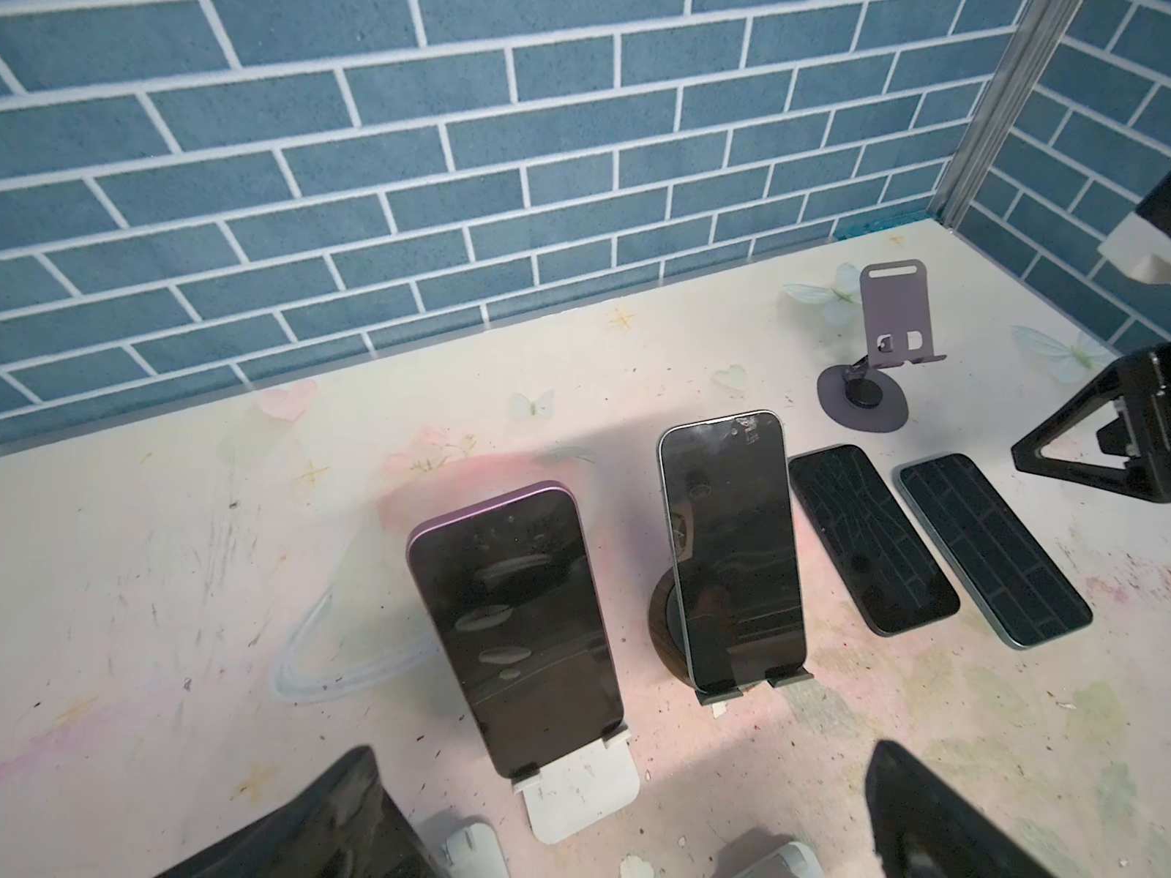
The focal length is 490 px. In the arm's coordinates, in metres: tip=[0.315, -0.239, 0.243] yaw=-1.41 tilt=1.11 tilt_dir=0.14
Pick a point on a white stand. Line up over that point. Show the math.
White stand: pixel (588, 791)
Where the gripper would land: (606, 824)
Error right in the picture: about -0.011 m
Error up in the picture: about 0.015 m
Picture right, in the arm's axes = (cos(yaw), sin(yaw)) = (cos(-1.41), sin(-1.41)) = (0.160, -0.987)
Picture up, in the arm's axes = (-sin(yaw), cos(yaw)) = (0.987, 0.160)
Move = error right * picture right + error up * picture up = -0.011 * (0.160, -0.987) + 0.015 * (0.987, 0.160) = (0.013, 0.013) m
Goal = tip + move = (0.315, -0.239) + (0.013, 0.013) = (0.328, -0.226) m
Length of the move = sqrt(0.013^2 + 0.013^2) = 0.018 m
Lined up already (within 0.02 m)? 0.018 < 0.02, so yes
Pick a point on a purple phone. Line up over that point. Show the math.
Purple phone: pixel (517, 631)
Where the gripper would land: (606, 824)
Error right in the picture: about -0.042 m
Error up in the picture: about 0.061 m
Picture right, in the arm's axes = (cos(yaw), sin(yaw)) = (cos(-1.41), sin(-1.41)) = (0.160, -0.987)
Picture up, in the arm's axes = (-sin(yaw), cos(yaw)) = (0.987, 0.160)
Move = error right * picture right + error up * picture up = -0.042 * (0.160, -0.987) + 0.061 * (0.987, 0.160) = (0.053, 0.051) m
Goal = tip + move = (0.315, -0.239) + (0.053, 0.051) = (0.368, -0.188) m
Length of the move = sqrt(0.053^2 + 0.051^2) = 0.074 m
Lined up already (within 0.02 m)? 0.074 >= 0.02, so no
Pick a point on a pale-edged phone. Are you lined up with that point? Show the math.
Pale-edged phone: pixel (733, 554)
Where the gripper would land: (606, 824)
Error right in the picture: about 0.069 m
Error up in the picture: about 0.110 m
Picture right, in the arm's axes = (cos(yaw), sin(yaw)) = (cos(-1.41), sin(-1.41)) = (0.160, -0.987)
Picture up, in the arm's axes = (-sin(yaw), cos(yaw)) = (0.987, 0.160)
Move = error right * picture right + error up * picture up = 0.069 * (0.160, -0.987) + 0.110 * (0.987, 0.160) = (0.120, -0.051) m
Goal = tip + move = (0.315, -0.239) + (0.120, -0.051) = (0.435, -0.290) m
Length of the move = sqrt(0.120^2 + (-0.051)^2) = 0.130 m
Lined up (within 0.02 m)? 0.130 >= 0.02, so no
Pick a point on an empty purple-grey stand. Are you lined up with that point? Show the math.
Empty purple-grey stand: pixel (888, 319)
Where the gripper would land: (606, 824)
Error right in the picture: about 0.229 m
Error up in the picture: about 0.317 m
Picture right, in the arm's axes = (cos(yaw), sin(yaw)) = (cos(-1.41), sin(-1.41)) = (0.160, -0.987)
Picture up, in the arm's axes = (-sin(yaw), cos(yaw)) = (0.987, 0.160)
Move = error right * picture right + error up * picture up = 0.229 * (0.160, -0.987) + 0.317 * (0.987, 0.160) = (0.350, -0.175) m
Goal = tip + move = (0.315, -0.239) + (0.350, -0.175) = (0.665, -0.414) m
Length of the move = sqrt(0.350^2 + (-0.175)^2) = 0.391 m
Lined up (within 0.02 m)? 0.391 >= 0.02, so no
